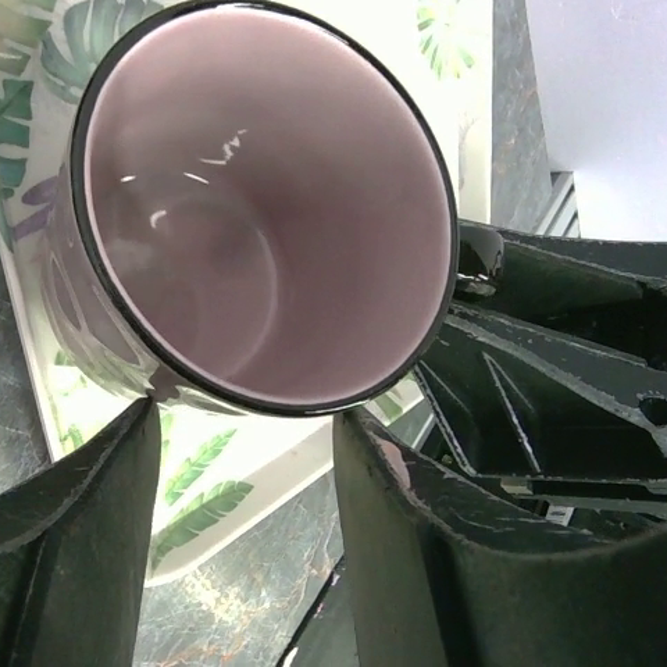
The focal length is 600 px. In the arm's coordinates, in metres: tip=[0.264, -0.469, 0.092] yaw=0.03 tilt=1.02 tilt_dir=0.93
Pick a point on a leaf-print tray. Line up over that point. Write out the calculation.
Leaf-print tray: at (28, 45)
Going straight down, the gripper lands at: (95, 370)
Offset right in the image ≈ -0.017 m
Offset up in the image ≈ 0.098 m
Image right, in the arm's axes = (cos(yaw), sin(yaw)) = (cos(0.03), sin(0.03)) = (1.000, 0.030)
Image up, in the arm's axes = (-sin(yaw), cos(yaw)) = (-0.030, 1.000)
Move = offset right × image right + offset up × image up = -0.017 × (1.000, 0.030) + 0.098 × (-0.030, 1.000) = (-0.020, 0.097) m
Goal = tip + move = (0.264, -0.469) + (-0.020, 0.097) = (0.244, -0.372) m
Length of the move = √((-0.020)² + 0.097²) = 0.099 m
Already lined up (within 0.02 m)? 0.099 ≥ 0.02, so no
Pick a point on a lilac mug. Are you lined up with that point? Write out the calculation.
Lilac mug: at (289, 135)
Going straight down, the gripper lands at: (95, 370)
Offset right in the image ≈ 0.026 m
Offset up in the image ≈ 0.069 m
Image right, in the arm's axes = (cos(yaw), sin(yaw)) = (cos(0.03), sin(0.03)) = (1.000, 0.030)
Image up, in the arm's axes = (-sin(yaw), cos(yaw)) = (-0.030, 1.000)
Move = offset right × image right + offset up × image up = 0.026 × (1.000, 0.030) + 0.069 × (-0.030, 1.000) = (0.024, 0.070) m
Goal = tip + move = (0.264, -0.469) + (0.024, 0.070) = (0.288, -0.399) m
Length of the move = √(0.024² + 0.070²) = 0.074 m
Lined up (within 0.02 m)? 0.074 ≥ 0.02, so no
